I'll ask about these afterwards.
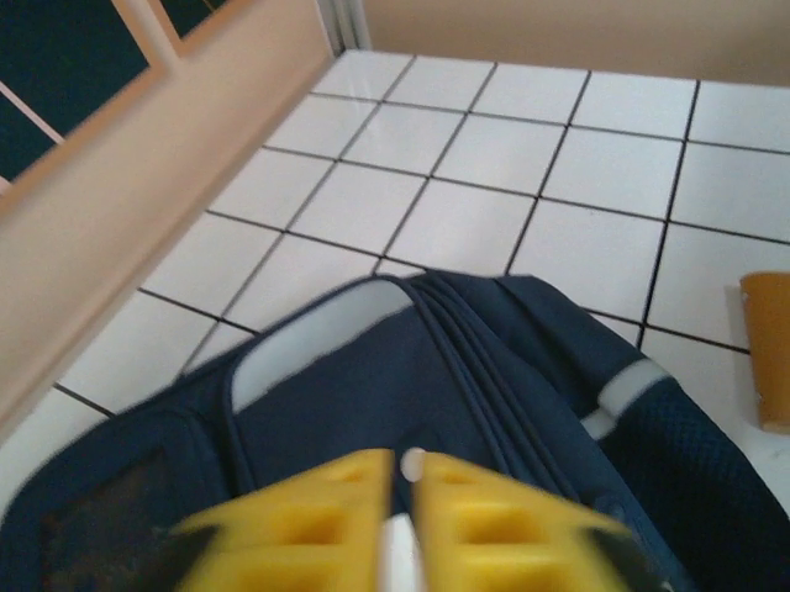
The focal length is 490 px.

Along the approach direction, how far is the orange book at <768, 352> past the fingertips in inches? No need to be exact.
7 in

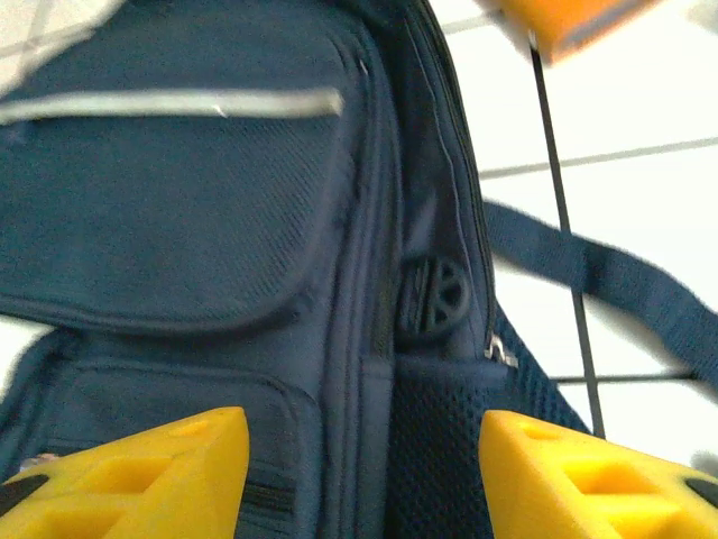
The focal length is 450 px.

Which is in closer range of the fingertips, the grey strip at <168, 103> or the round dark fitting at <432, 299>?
the round dark fitting

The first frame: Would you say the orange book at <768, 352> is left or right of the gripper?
right

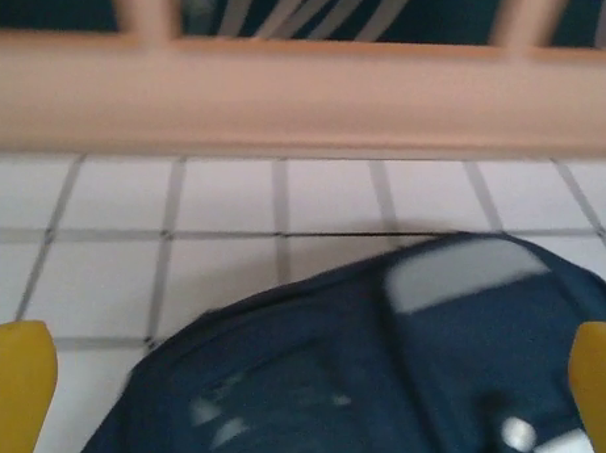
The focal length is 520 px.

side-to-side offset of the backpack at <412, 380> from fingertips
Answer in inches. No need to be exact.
2 in to the right

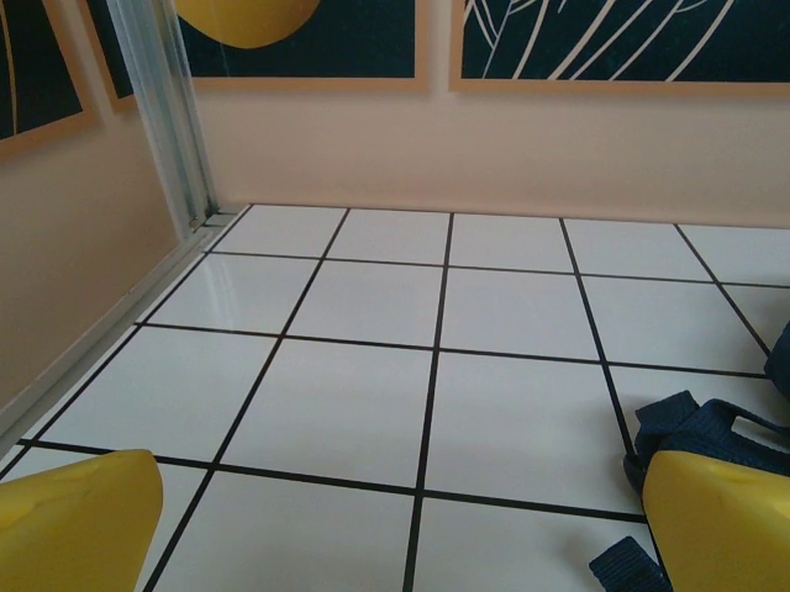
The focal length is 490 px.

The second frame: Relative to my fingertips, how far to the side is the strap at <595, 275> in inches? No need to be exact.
4 in to the right

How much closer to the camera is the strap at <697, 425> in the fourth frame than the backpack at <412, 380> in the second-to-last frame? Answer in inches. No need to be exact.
3 in

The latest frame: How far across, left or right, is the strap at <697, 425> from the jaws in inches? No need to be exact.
5 in to the right

